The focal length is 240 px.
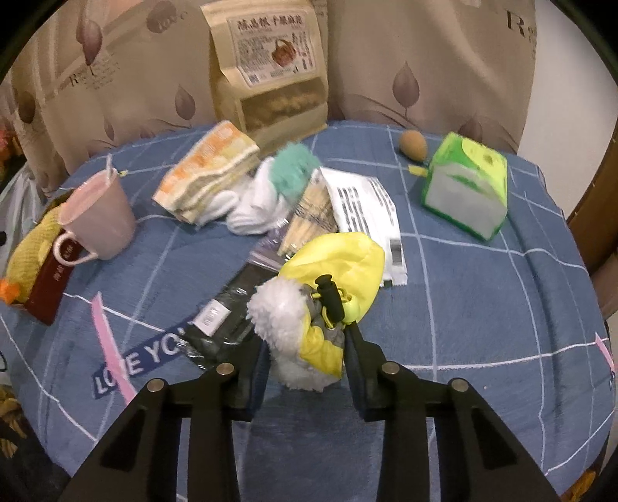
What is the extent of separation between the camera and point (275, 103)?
264mm

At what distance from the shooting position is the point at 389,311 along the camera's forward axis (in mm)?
169

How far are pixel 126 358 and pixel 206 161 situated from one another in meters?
0.206

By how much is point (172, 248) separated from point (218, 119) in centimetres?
20.0

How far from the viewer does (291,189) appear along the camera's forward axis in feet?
0.683

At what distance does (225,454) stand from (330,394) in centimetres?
10.5

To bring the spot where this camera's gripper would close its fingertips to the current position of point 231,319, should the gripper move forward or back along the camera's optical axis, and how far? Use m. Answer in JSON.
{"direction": "forward", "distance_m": 0.028}

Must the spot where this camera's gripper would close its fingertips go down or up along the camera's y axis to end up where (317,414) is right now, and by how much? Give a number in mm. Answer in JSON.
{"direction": "down", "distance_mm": 59}

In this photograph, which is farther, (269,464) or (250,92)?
(250,92)

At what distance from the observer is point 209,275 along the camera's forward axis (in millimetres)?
194

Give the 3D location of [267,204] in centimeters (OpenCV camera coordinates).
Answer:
(-3.3, -4.9, 19.7)

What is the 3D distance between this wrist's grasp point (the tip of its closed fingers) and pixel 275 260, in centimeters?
6.0

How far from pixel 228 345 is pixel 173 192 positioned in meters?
0.155

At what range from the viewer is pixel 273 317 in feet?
0.286

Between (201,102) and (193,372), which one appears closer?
(193,372)

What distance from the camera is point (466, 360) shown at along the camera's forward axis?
5.44 inches

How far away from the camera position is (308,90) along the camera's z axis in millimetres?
288

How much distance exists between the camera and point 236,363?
8.0cm

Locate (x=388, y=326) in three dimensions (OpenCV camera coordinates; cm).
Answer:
(5.9, 4.7, 16.1)

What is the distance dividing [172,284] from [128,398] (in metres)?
0.109

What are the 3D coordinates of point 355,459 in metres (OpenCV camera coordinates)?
(0.030, 0.122, 0.107)

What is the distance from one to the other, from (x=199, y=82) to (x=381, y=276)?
49.2 centimetres

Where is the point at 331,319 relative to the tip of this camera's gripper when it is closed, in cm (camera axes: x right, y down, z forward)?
(0.9, -1.3, -3.3)

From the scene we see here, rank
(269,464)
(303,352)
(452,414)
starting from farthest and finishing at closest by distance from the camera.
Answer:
(269,464) > (303,352) > (452,414)

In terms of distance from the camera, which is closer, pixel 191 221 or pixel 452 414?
pixel 452 414

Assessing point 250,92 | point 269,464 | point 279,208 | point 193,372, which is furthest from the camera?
point 250,92

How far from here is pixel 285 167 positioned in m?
0.215
